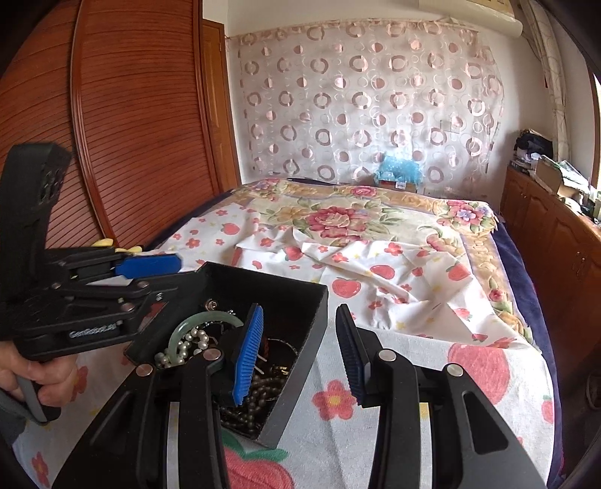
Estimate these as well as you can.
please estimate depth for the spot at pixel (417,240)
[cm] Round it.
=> That's 81 cm.
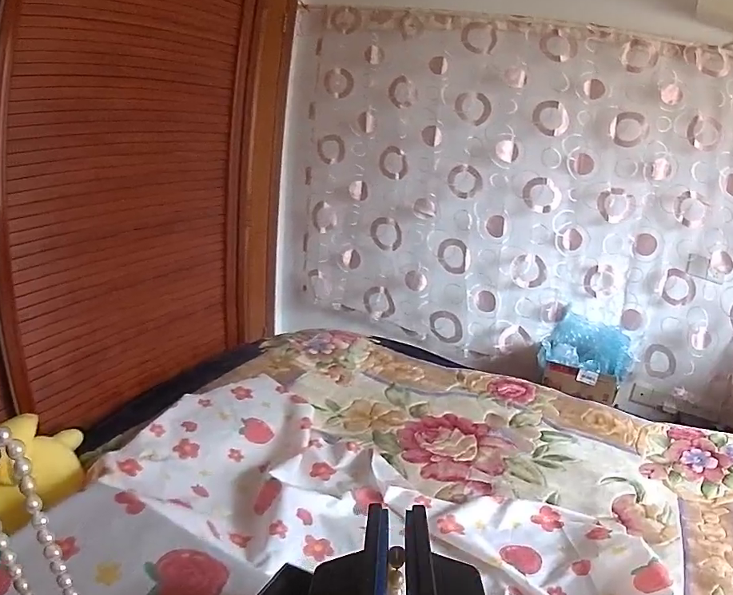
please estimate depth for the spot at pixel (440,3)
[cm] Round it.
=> That's 190 cm.
